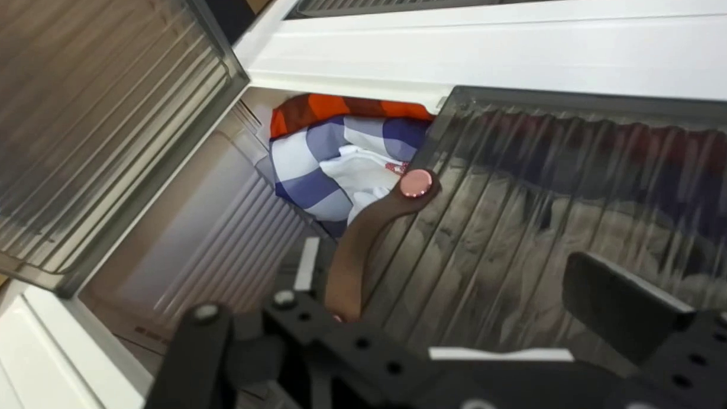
Of pixel column 296, row 300 and pixel column 36, row 332, the one sitting further away is pixel column 36, row 332.
The picture puts the ribbed tinted panel at pixel column 100, row 110 at a depth of 27.6 cm.
Pixel column 121, row 257 is at a depth of 35.4 cm.
Of pixel column 580, row 274 and pixel column 407, row 128, nearest the camera position is pixel column 580, row 274.
In the real scene, pixel column 580, row 274 and the ribbed tinted panel at pixel column 100, row 110 are separated by 28.5 cm, point to point.
From the lens, pixel column 2, row 324 is about 28.4 cm away.
Pixel column 327, row 48 sits 30.7 cm from the camera.
